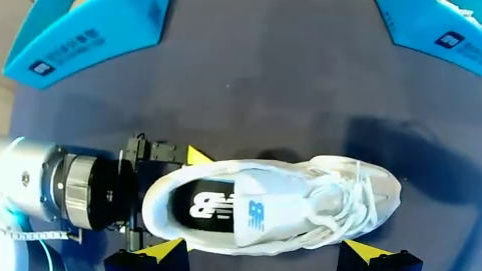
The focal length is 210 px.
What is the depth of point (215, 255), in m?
0.263
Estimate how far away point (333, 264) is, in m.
0.269
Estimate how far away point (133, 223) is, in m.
0.195
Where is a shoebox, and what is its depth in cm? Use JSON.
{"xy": [121, 24], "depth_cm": 19.6}
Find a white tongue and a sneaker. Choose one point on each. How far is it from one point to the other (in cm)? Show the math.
White tongue: at (273, 209), depth: about 17.1 cm
Sneaker: at (315, 190), depth: about 18.0 cm
Gap across the image: about 4.0 cm
Depth gap = 18.0 - 17.1 = 0.9 cm
Total distance = sqrt(gap across the image^2 + depth gap^2) = sqrt(4.0^2 + 0.9^2) = 4.1 cm
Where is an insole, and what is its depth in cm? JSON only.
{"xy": [203, 202], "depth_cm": 22.5}
